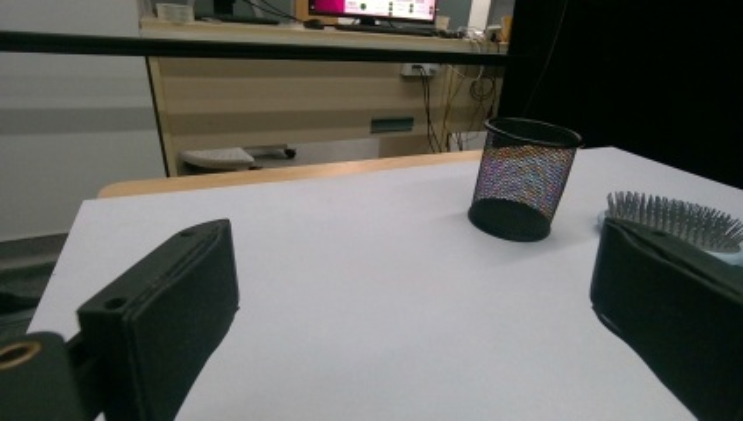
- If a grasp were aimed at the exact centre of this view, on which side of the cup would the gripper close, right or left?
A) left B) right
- A
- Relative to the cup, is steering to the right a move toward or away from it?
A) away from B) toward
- B
